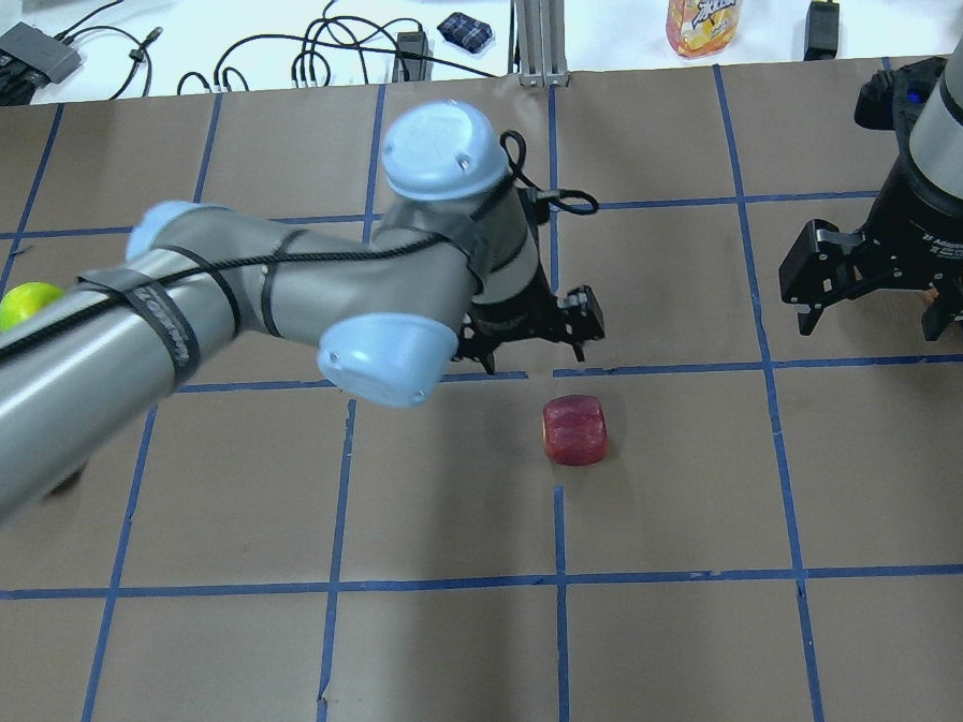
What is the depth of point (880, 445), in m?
0.827
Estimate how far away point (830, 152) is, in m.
0.992
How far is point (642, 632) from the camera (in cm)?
75.8
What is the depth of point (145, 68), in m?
1.236
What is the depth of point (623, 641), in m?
0.756
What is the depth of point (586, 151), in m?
1.018
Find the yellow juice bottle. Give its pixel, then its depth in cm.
(695, 28), 113.9 cm
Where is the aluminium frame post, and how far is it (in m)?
(539, 25), 0.972 m
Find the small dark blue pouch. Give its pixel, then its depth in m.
(471, 34), 1.204 m
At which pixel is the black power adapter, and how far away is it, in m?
(821, 19), 1.182 m
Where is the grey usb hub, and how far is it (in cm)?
(45, 54), 122.6 cm
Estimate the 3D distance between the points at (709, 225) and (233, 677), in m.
0.751
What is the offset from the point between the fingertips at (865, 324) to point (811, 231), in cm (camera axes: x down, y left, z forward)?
-5.4, 7.0, -7.9
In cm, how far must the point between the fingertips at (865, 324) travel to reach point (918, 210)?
15.9
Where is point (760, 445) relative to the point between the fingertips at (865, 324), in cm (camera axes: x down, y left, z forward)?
11.3, 0.0, 26.8
